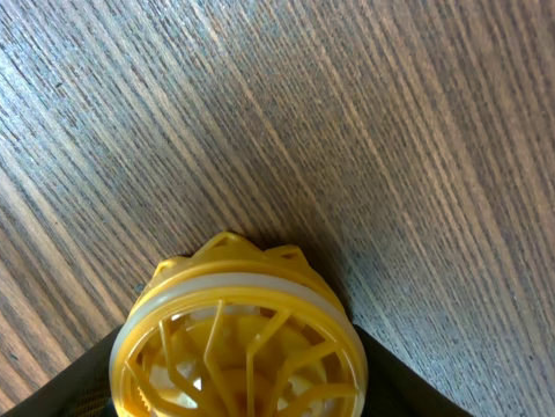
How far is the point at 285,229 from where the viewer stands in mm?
89

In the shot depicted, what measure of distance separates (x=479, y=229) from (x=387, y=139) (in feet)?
0.107

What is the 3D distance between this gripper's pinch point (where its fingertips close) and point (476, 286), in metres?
0.062

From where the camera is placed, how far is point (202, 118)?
0.260ft

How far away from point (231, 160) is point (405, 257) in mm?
48

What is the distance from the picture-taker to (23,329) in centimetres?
9.1

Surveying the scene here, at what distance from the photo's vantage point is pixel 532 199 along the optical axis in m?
0.092

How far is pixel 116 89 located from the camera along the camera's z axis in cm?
7.5

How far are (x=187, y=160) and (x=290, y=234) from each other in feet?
0.096

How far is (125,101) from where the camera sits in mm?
76

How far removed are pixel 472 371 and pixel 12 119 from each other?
131mm

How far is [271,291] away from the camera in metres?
0.066

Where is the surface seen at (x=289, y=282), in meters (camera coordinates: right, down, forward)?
(0.002, 0.014, 0.070)

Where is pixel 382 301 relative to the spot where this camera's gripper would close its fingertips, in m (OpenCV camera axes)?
(0.036, -0.010, 0.003)

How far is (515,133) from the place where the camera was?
0.286 feet

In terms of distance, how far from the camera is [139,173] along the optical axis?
0.081 meters

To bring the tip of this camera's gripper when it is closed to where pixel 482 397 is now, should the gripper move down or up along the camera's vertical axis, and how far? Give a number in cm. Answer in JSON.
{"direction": "down", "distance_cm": 1.9}

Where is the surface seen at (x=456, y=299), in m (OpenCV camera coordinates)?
(0.045, 0.023, 0.099)

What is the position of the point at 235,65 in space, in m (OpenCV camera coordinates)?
(-0.009, -0.029, 0.077)

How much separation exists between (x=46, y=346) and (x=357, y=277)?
83 mm

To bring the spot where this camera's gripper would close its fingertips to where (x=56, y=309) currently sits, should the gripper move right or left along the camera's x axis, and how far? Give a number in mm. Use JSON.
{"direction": "left", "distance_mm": 46}

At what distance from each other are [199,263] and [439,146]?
5.8 centimetres

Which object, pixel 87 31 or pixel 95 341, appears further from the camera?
pixel 95 341

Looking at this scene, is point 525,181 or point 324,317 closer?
point 324,317
